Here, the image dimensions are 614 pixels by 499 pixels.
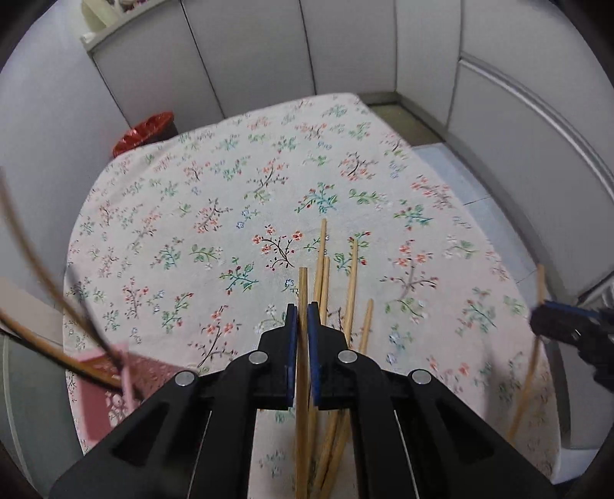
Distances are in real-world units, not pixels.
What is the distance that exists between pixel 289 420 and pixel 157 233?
0.952 ft

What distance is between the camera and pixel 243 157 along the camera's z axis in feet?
1.11

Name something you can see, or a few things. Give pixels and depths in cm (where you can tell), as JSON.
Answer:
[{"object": "loose chopsticks", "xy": [330, 435], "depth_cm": 14.6}, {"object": "pink holder", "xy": [115, 388]}]

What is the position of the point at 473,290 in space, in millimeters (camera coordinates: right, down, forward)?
(169, 37, 188)

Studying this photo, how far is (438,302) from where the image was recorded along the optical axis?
192 millimetres

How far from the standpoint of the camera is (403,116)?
0.89 meters

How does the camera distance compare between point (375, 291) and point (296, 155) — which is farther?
point (296, 155)

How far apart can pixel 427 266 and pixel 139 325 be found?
32.9cm

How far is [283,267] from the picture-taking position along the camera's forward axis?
0.24 m

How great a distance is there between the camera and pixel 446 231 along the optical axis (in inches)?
8.89

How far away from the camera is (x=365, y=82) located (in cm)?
83.8

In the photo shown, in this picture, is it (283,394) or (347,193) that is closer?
(283,394)

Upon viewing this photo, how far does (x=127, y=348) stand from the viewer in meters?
0.21

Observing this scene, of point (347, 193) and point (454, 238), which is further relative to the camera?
point (347, 193)

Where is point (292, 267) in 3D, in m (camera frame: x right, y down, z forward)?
(-0.011, 0.014, 0.237)

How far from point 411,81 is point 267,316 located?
1083 millimetres

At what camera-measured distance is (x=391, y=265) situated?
0.22 m

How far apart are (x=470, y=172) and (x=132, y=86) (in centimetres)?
134.7
